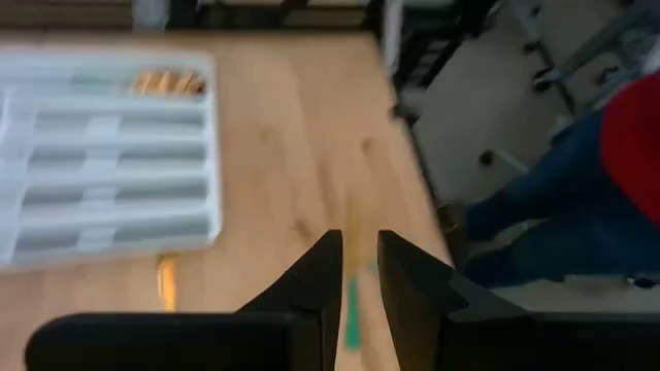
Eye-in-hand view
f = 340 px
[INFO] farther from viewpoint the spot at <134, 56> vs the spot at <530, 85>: spot at <530, 85>
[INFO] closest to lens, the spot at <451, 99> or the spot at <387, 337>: spot at <387, 337>
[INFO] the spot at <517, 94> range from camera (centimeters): 191
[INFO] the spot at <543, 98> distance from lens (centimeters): 195
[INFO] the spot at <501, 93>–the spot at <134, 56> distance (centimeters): 191
